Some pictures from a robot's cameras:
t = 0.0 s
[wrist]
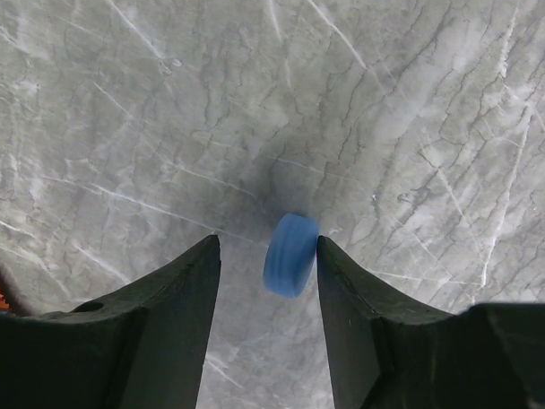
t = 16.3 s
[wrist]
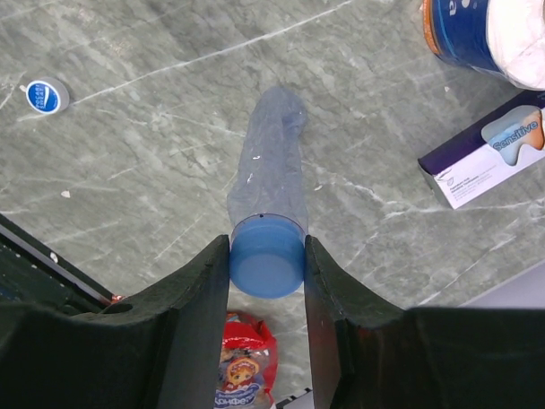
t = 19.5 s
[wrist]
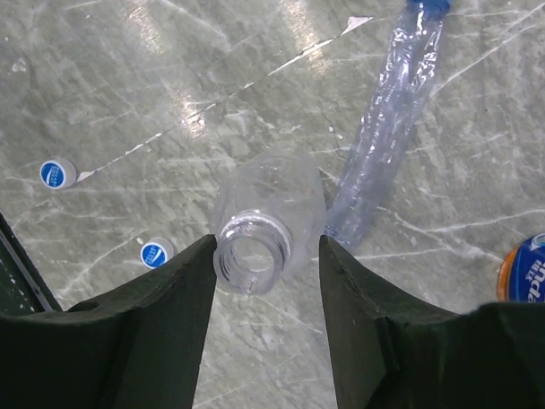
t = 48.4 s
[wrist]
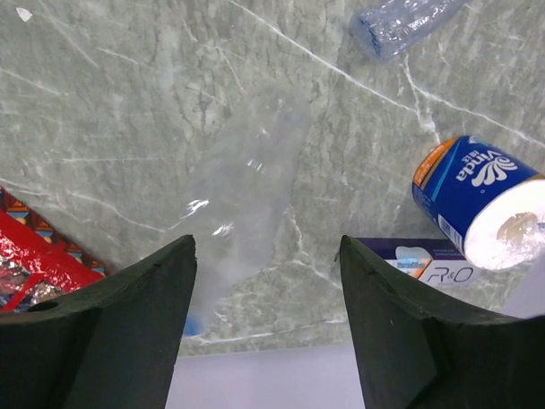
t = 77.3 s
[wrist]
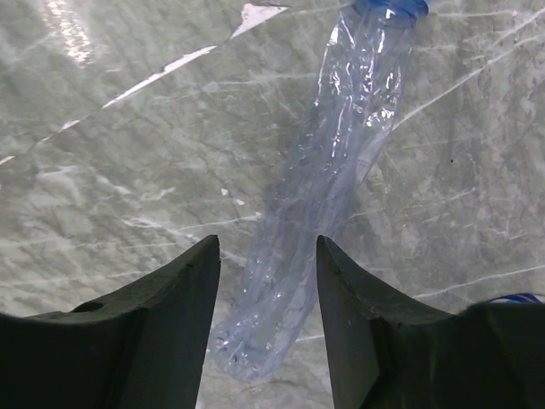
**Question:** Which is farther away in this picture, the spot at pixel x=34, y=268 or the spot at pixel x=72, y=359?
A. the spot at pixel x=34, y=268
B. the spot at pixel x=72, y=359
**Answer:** A.

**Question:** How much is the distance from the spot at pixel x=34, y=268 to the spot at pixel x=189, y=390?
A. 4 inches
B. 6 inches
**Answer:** B.

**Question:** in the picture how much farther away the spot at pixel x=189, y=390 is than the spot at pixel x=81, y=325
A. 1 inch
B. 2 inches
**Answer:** B.

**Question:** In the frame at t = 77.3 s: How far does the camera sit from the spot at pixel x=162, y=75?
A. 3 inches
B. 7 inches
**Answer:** B.

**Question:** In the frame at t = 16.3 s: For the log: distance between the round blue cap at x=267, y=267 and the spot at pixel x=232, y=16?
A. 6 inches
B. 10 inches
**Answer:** B.

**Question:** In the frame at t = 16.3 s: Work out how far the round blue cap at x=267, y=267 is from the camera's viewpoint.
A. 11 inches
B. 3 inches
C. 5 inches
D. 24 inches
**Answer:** C.

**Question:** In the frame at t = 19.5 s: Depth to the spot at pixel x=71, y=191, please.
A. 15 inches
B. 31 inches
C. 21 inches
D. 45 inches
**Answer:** A.

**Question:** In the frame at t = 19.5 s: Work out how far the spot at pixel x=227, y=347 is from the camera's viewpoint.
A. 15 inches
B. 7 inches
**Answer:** A.

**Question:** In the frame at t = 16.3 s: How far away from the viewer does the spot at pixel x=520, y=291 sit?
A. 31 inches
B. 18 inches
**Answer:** B.

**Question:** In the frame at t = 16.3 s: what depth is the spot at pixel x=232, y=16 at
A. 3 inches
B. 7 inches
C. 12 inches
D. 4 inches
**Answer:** C.

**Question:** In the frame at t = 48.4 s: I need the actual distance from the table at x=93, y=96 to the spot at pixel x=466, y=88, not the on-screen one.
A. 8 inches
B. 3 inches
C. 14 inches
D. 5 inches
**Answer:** C.

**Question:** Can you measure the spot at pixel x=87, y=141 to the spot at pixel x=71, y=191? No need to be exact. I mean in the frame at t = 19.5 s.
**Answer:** 2 inches.

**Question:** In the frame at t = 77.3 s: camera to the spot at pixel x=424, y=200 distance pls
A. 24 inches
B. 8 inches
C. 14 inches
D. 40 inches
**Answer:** B.

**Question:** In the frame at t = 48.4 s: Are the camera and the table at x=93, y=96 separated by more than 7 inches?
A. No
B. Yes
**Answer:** B.

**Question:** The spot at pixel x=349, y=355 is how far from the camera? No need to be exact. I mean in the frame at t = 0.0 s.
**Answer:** 3 inches.

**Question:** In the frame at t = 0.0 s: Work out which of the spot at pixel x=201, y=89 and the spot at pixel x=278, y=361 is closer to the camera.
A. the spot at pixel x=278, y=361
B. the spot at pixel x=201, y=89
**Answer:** B.

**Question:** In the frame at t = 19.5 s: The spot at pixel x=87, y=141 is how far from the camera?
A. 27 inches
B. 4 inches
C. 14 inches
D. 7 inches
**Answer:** C.

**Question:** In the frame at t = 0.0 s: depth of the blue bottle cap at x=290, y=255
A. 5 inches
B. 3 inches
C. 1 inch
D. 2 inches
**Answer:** A.

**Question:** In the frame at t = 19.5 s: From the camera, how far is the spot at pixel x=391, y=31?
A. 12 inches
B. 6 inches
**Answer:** A.

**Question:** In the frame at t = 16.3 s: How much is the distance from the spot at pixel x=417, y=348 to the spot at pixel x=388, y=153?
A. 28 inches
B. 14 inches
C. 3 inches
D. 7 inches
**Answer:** B.

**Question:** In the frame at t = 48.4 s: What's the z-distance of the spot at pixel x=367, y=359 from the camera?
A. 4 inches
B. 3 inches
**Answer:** A.

